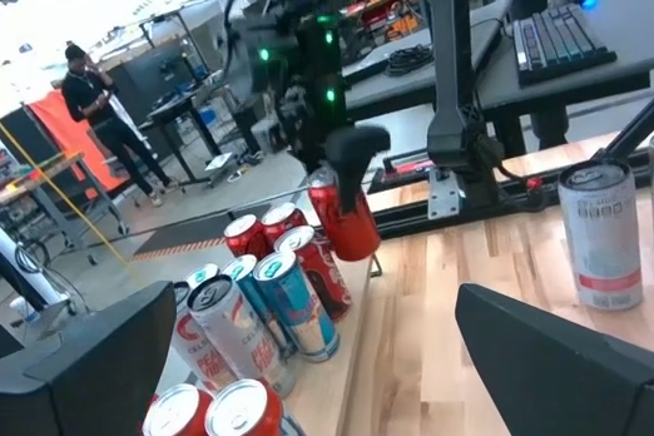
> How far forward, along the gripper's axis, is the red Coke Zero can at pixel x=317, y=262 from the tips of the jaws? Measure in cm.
35.0 cm
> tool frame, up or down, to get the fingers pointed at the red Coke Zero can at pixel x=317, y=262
down
